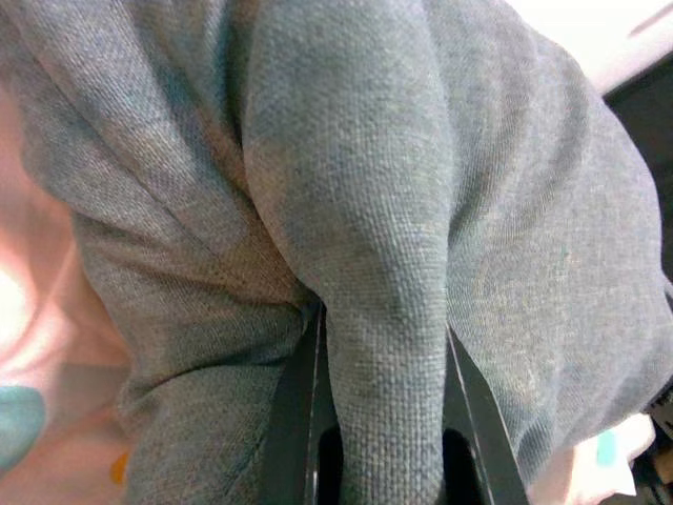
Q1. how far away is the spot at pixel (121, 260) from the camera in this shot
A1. Approx. 9.6cm

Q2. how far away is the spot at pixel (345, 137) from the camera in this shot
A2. Approx. 6.2cm

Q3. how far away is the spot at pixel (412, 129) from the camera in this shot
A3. Approx. 6.5cm

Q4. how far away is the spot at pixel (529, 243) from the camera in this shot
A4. Approx. 10.8cm

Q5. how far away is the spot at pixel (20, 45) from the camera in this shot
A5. Approx. 8.5cm

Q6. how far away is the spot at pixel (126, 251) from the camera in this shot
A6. Approx. 9.4cm

